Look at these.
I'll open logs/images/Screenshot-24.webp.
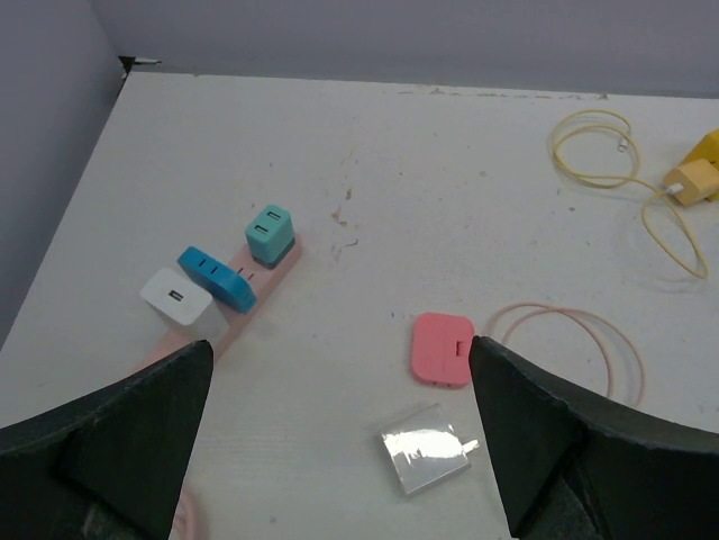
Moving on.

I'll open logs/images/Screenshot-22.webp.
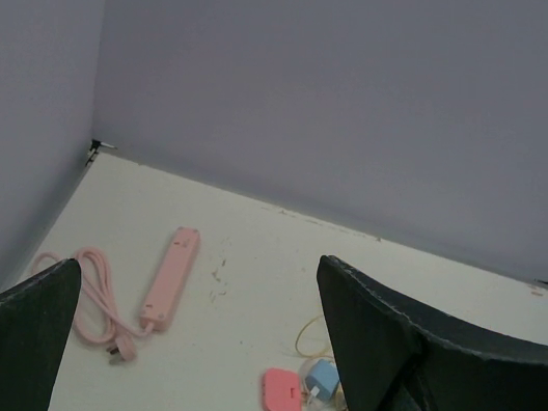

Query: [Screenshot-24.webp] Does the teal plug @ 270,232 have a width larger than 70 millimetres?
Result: nope
